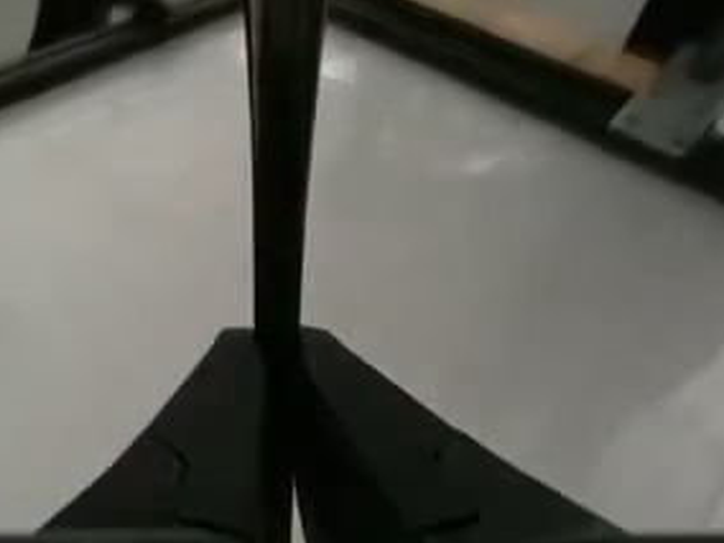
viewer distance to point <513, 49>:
66.0 cm
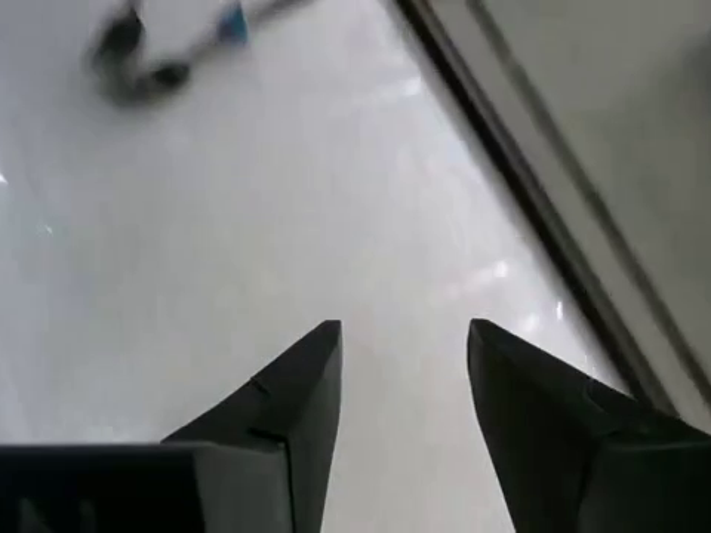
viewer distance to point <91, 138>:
30.5 cm
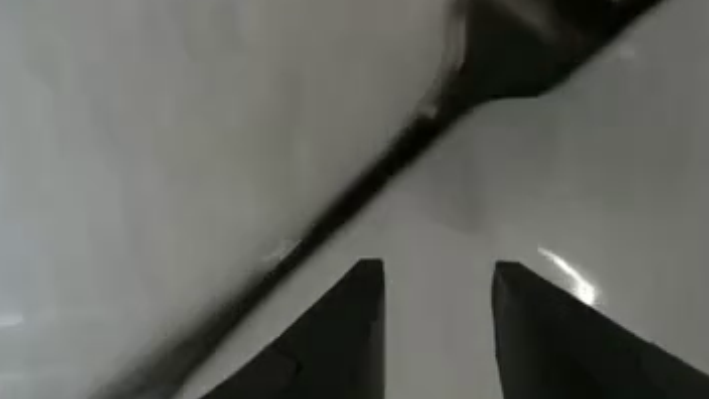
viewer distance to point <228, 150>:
11.4 cm
